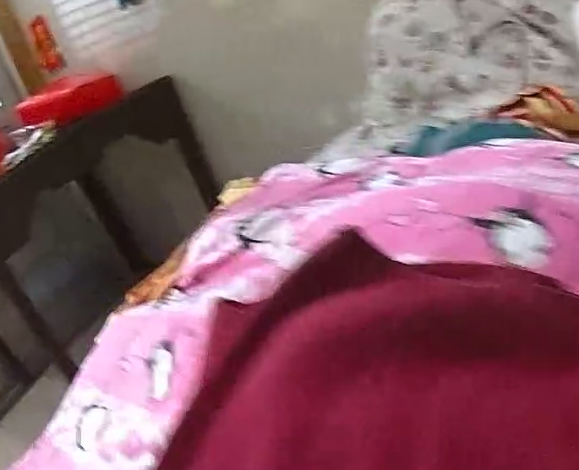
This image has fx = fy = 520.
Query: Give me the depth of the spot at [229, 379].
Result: 23.7 centimeters
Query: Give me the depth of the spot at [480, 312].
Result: 20.1 centimeters
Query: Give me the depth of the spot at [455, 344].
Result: 19.8 centimeters
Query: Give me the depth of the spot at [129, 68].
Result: 182.8 centimeters
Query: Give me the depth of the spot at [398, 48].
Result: 83.5 centimeters
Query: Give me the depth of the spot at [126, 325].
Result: 43.7 centimeters
